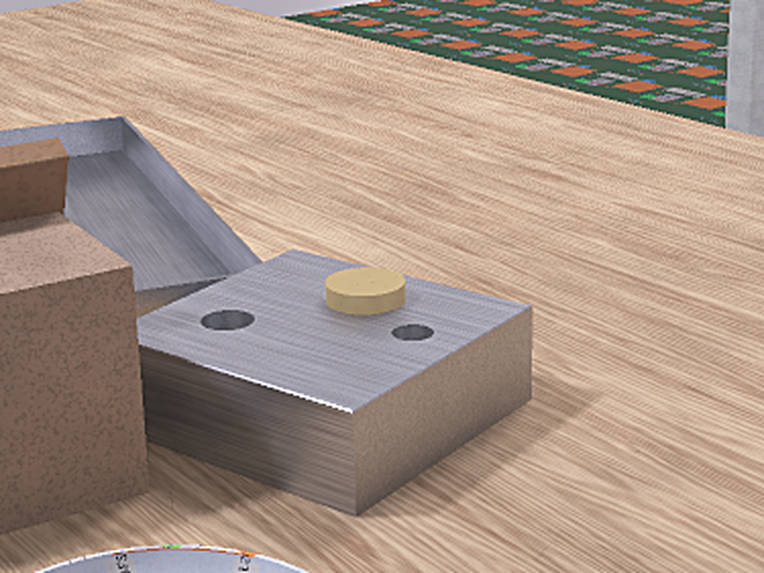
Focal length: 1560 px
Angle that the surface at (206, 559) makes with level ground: 71 deg
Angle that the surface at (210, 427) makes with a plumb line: 0 deg
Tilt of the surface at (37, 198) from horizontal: 67 deg
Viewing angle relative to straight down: 69 deg
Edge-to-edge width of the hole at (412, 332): 1.6 cm
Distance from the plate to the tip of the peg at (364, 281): 0.8 cm
